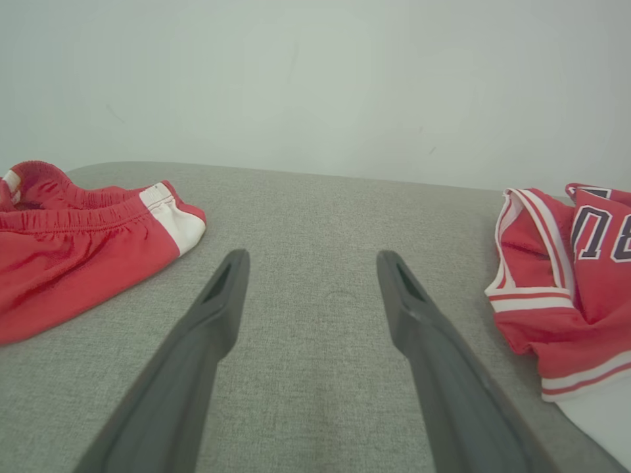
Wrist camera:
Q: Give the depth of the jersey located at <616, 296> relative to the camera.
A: Close to 0.221 metres.
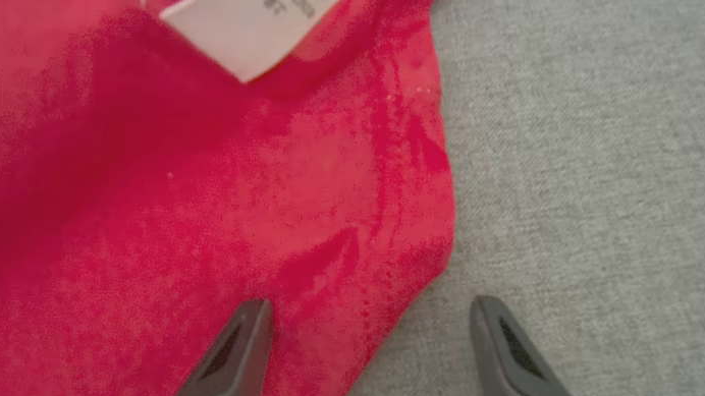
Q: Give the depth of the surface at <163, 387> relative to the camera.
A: Close to 0.107 metres.
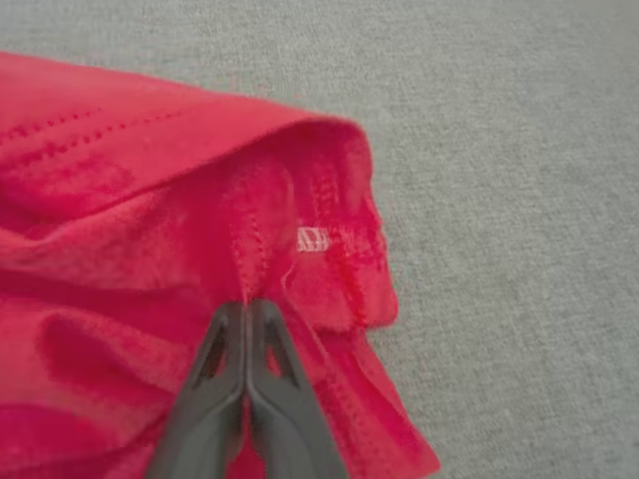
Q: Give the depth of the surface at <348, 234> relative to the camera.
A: Close to 0.142 metres.
